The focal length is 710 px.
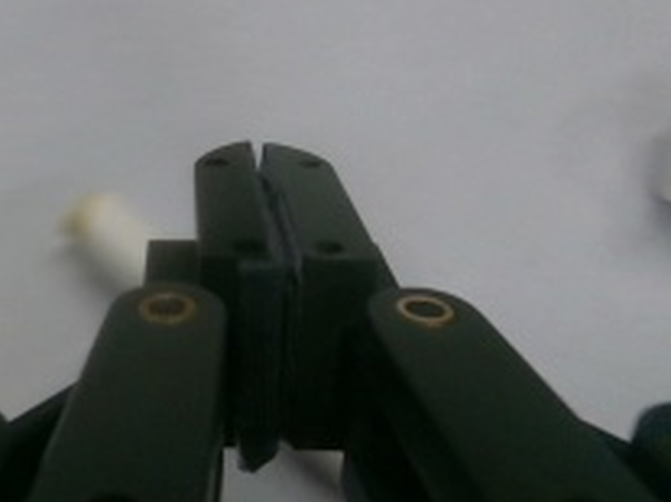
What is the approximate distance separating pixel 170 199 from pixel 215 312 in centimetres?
6.3

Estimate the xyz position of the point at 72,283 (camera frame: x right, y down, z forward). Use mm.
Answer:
(-49, 6, 126)

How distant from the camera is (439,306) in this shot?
0.085 meters

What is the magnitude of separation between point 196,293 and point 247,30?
0.284 feet

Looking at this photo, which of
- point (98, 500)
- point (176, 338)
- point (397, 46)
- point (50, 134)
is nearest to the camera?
point (98, 500)

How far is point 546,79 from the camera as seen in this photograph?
0.159 metres

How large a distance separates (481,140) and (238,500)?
0.086 meters

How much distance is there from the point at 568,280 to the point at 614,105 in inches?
1.62

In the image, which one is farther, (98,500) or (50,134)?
(50,134)

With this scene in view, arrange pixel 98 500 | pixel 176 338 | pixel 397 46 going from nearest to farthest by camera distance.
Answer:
pixel 98 500
pixel 176 338
pixel 397 46

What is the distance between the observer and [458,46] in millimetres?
158

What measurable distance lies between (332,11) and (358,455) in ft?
0.337

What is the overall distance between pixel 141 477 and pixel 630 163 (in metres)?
0.131

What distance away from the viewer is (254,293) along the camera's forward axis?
0.083 meters

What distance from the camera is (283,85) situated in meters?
0.147

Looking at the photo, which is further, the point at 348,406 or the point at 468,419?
the point at 348,406

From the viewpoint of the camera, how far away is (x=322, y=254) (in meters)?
0.086

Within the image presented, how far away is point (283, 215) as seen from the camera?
0.308 ft

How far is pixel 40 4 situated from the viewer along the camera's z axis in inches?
5.61

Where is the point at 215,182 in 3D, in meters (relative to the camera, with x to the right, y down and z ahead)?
(-0.017, -0.010, 0.099)

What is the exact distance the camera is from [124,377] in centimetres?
6.6

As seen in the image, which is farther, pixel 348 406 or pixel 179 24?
pixel 179 24

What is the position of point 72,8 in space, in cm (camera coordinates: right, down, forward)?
(-5.6, -5.2, 14.4)
